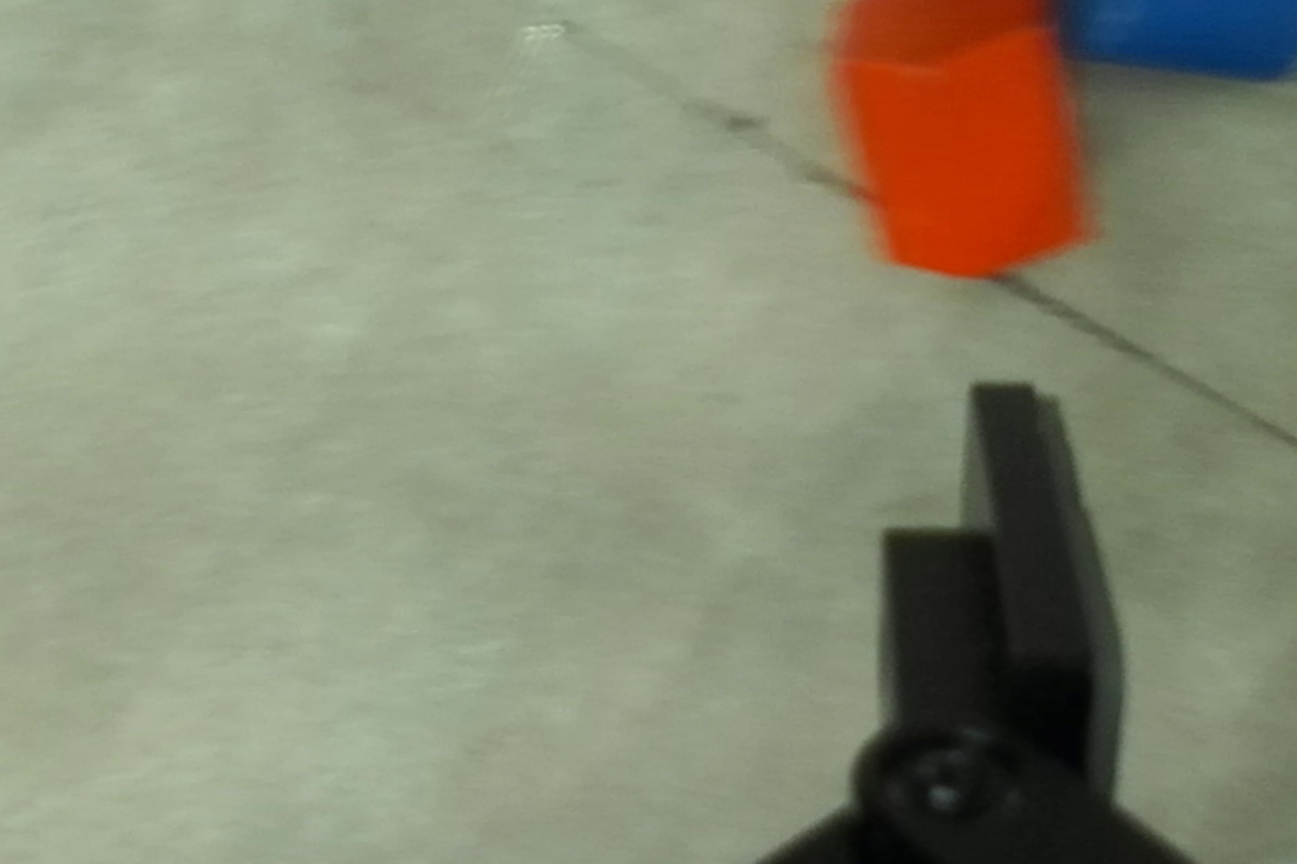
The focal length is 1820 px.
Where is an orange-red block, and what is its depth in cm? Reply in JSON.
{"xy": [950, 69], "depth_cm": 28.6}
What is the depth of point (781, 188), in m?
0.328
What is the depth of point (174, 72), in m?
0.289
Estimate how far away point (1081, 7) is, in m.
0.304
